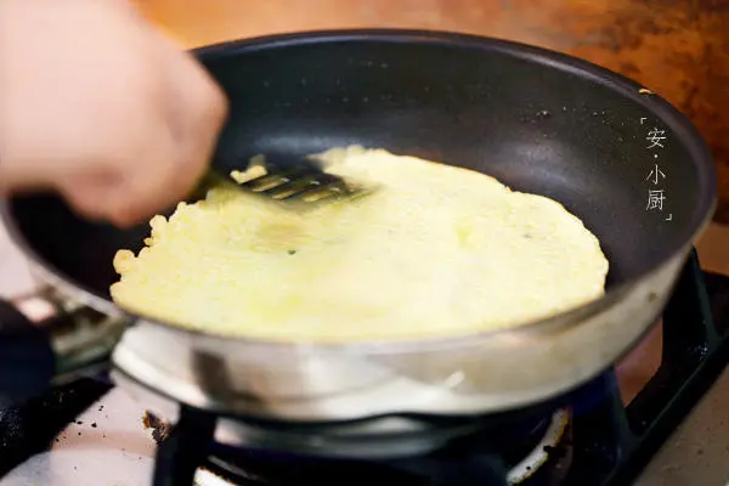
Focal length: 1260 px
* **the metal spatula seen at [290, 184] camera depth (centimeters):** 54.5
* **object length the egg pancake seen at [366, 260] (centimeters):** 19.6
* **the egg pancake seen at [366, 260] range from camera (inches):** 20.0
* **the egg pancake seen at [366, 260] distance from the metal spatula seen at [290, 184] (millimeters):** 60
